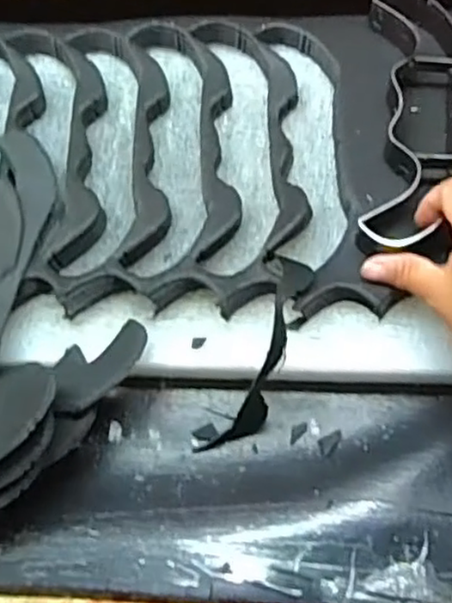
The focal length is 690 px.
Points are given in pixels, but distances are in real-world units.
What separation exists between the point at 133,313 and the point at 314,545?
7.66 inches

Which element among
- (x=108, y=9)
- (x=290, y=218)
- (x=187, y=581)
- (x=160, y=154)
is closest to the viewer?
(x=187, y=581)

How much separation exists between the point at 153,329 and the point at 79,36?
0.263 metres

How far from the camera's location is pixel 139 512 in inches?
18.78

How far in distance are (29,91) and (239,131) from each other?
18.1 centimetres

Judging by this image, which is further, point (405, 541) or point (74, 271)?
point (74, 271)

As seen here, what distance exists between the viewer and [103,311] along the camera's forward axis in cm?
50.5

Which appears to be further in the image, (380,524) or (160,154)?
(160,154)

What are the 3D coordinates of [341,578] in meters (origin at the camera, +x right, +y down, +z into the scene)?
(0.070, 0.166, 0.448)

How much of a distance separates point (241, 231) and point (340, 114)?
4.97 inches

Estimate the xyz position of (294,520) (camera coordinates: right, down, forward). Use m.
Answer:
(0.043, 0.138, 0.464)

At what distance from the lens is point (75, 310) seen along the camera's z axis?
492 millimetres

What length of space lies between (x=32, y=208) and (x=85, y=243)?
0.048 metres

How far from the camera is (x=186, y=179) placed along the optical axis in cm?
53.7

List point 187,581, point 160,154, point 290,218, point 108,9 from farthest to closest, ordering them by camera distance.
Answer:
point 108,9 → point 160,154 → point 290,218 → point 187,581

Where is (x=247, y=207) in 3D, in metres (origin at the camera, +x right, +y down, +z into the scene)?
(0.016, -0.073, 0.527)

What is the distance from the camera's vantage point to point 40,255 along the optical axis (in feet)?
1.632

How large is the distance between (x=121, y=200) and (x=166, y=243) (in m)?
0.055

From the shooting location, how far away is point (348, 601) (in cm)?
44.2

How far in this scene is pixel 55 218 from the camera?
512mm

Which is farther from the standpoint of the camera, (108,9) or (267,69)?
(108,9)

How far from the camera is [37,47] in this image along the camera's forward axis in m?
0.570

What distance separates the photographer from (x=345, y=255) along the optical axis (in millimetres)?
480
